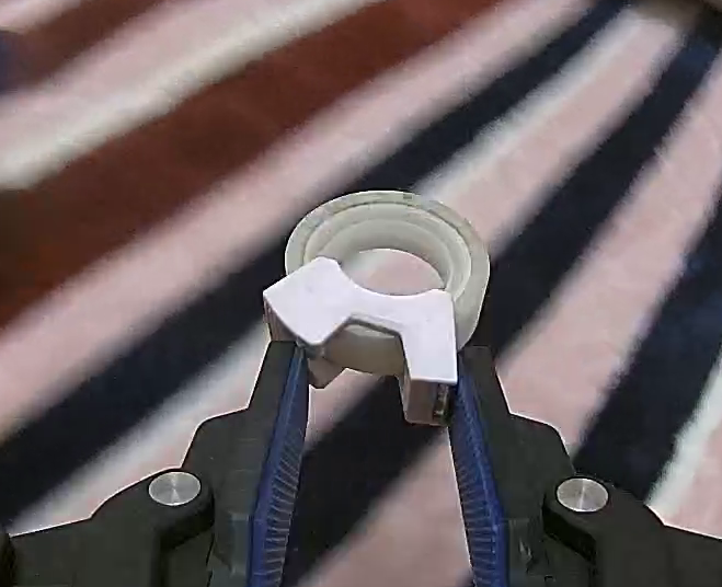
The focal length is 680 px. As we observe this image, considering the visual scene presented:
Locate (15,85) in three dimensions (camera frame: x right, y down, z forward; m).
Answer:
(-0.194, -0.110, 0.330)

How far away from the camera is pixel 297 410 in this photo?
0.109 meters

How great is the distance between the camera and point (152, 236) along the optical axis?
26.0cm

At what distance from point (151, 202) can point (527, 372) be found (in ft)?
0.541

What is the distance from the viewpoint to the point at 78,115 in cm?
31.1

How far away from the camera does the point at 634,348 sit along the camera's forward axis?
0.754 feet

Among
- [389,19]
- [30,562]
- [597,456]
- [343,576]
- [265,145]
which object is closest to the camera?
[30,562]

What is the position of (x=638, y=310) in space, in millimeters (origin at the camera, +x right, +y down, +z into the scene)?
(104, 9, 241)

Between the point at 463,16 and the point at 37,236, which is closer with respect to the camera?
the point at 37,236

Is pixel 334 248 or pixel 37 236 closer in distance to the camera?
pixel 334 248

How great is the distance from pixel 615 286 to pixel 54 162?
25.1cm

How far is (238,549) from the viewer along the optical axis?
0.076m

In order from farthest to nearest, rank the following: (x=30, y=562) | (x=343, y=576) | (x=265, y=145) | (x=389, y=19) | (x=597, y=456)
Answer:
1. (x=389, y=19)
2. (x=265, y=145)
3. (x=597, y=456)
4. (x=343, y=576)
5. (x=30, y=562)

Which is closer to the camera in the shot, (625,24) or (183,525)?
(183,525)

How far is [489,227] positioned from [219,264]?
108mm

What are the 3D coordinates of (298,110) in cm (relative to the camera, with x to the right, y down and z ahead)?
(-3.0, -8.8, 31.6)

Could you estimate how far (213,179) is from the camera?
28.3 cm

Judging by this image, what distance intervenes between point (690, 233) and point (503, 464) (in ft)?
0.723

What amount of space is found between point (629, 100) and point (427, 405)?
0.928 ft

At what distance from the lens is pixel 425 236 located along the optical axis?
14.3 centimetres

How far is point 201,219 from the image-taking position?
0.267 metres

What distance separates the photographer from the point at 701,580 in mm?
69

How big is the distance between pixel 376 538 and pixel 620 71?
291 millimetres
